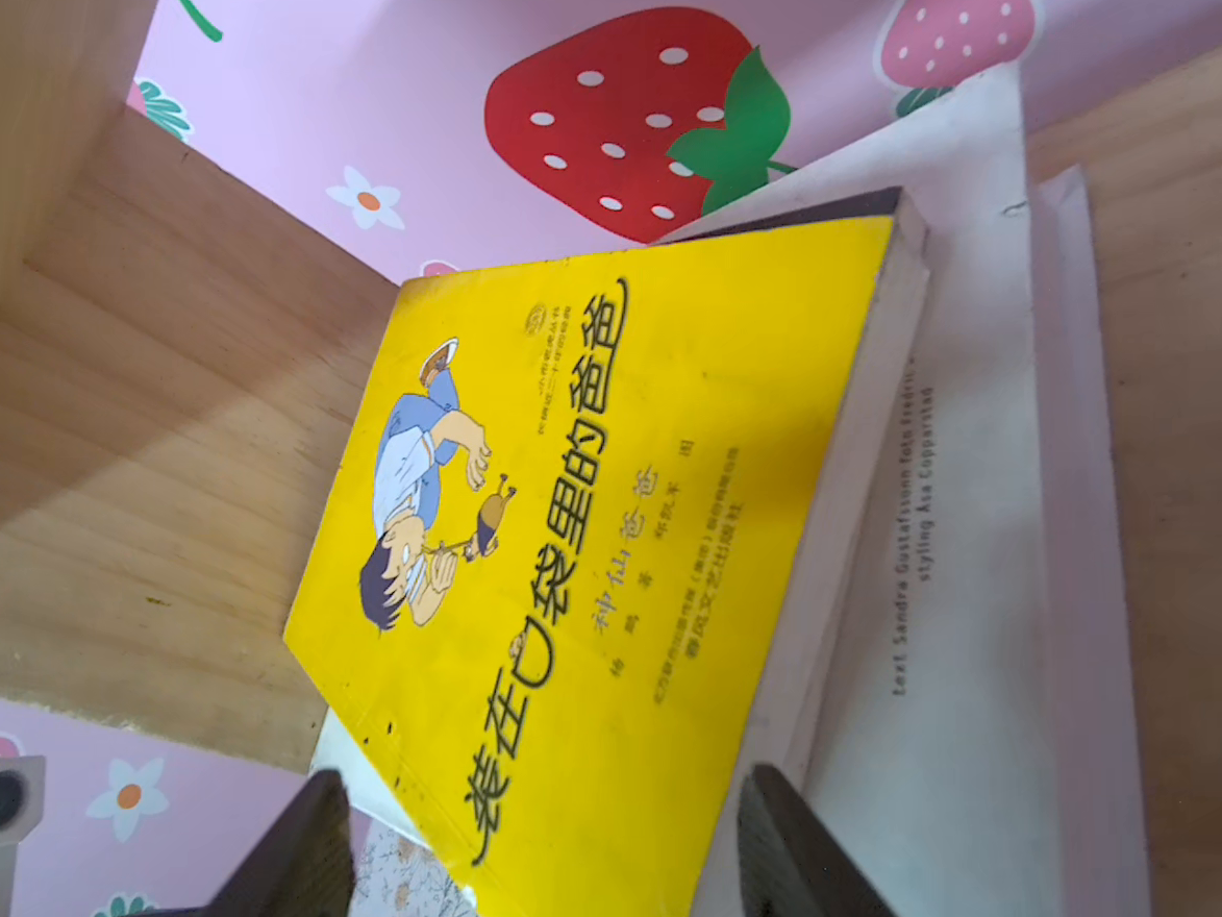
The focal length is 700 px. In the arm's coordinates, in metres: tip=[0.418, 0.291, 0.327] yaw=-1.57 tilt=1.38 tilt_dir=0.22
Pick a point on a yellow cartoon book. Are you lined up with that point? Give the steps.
Yellow cartoon book: at (595, 560)
Where the gripper would land if it went straight down: (723, 876)
Offset right in the image ≈ -0.015 m
Offset up in the image ≈ 0.061 m
Image right, in the arm's axes = (cos(yaw), sin(yaw)) = (cos(-1.57), sin(-1.57)) = (0.001, -1.000)
Image up, in the arm's axes = (-sin(yaw), cos(yaw)) = (1.000, 0.001)
Move = offset right × image right + offset up × image up = -0.015 × (0.001, -1.000) + 0.061 × (1.000, 0.001) = (0.061, 0.015) m
Target = tip + move = (0.418, 0.291) + (0.061, 0.015) = (0.479, 0.306) m
Distance to move = √(0.061² + 0.015²) = 0.063 m
Lined up (within 0.02 m)? 0.063 ≥ 0.02, so no
